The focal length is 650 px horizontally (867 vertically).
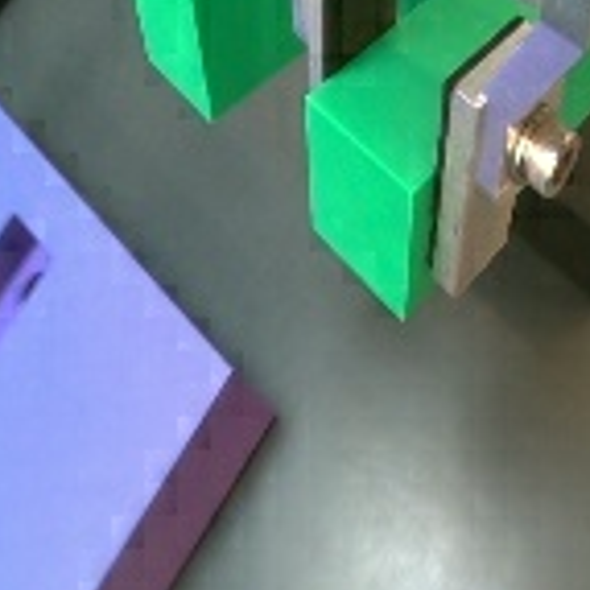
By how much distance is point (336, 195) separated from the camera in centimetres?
15.2

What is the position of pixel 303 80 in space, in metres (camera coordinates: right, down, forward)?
(0.005, -0.087, 0.354)

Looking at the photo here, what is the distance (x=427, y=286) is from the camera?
15.0 centimetres

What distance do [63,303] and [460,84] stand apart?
0.724 feet

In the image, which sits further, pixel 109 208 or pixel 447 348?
pixel 109 208

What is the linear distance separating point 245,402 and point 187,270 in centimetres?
9.0

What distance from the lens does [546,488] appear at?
254 mm

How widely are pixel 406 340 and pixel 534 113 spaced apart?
0.607ft

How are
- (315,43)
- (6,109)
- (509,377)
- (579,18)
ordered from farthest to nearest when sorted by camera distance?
(6,109)
(509,377)
(315,43)
(579,18)

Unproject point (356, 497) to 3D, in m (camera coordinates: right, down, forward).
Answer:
(0.027, 0.066, 0.279)

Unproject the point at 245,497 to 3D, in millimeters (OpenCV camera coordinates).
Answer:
(-22, 69, 296)

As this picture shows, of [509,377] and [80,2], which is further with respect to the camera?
[80,2]

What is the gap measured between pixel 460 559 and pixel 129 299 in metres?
0.160

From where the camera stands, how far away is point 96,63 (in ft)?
1.339

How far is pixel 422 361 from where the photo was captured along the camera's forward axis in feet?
0.942

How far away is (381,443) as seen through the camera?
0.282 metres

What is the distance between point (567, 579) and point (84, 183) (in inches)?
11.69

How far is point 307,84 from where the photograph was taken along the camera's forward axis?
35.2 cm

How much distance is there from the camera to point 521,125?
11.0cm

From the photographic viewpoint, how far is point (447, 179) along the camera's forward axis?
12.6 centimetres

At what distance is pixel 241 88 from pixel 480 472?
0.156 meters

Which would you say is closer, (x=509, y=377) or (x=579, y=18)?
(x=579, y=18)

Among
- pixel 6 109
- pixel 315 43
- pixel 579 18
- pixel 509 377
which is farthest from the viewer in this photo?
pixel 6 109
